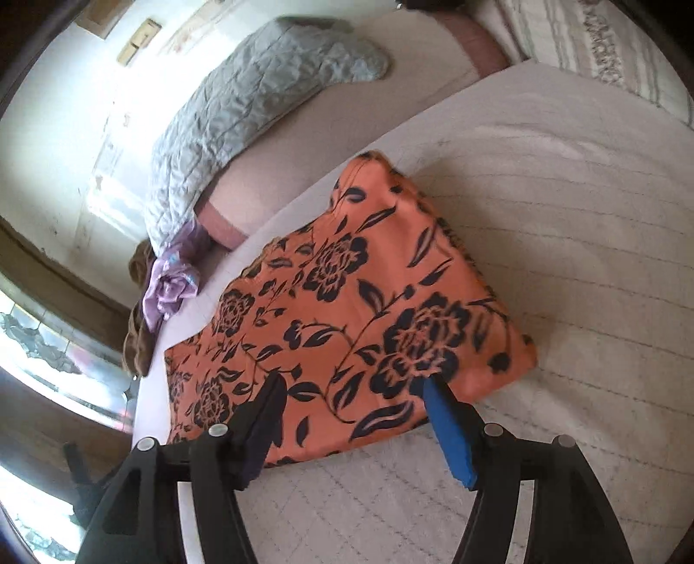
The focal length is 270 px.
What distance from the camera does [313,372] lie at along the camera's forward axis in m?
0.202

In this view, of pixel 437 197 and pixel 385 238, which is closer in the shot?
pixel 385 238

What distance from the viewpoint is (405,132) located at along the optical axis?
1.188ft

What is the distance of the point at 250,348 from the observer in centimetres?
24.9

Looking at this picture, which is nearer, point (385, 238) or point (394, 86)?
point (385, 238)

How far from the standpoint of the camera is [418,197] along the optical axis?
0.668 feet

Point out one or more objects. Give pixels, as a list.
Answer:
- window [44,347]

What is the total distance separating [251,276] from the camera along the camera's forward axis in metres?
0.330

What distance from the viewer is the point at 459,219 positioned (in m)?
0.216

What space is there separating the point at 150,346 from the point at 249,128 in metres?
0.666

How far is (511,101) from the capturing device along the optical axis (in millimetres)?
243

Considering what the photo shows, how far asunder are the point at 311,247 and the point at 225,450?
0.835 ft

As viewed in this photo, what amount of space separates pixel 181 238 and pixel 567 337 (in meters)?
0.750

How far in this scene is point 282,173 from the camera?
1.561 feet

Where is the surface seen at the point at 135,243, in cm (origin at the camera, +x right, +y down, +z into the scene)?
(-94.0, -26.7, 84.7)

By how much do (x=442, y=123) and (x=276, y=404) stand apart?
405 mm

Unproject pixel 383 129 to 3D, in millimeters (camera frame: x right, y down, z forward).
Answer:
(58, -329, 419)

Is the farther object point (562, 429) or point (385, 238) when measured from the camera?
point (385, 238)
